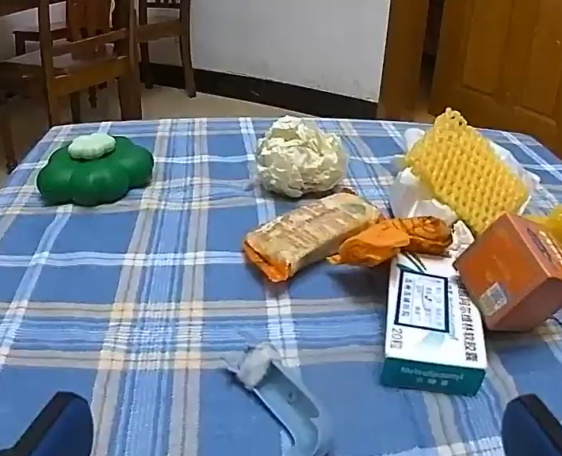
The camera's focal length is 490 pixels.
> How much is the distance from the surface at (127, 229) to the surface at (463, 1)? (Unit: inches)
Just about 86.3 inches.
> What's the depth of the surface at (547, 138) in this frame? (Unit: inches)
I'd say 75.3 inches.
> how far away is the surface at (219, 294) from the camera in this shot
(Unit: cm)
Somewhere near 27.1 centimeters.
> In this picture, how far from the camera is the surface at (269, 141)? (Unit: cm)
Somewhere near 35.0 centimeters.
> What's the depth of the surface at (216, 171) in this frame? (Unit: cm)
The surface at (216, 171) sits about 40.5 centimeters away.
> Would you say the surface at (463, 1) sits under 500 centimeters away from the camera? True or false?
true
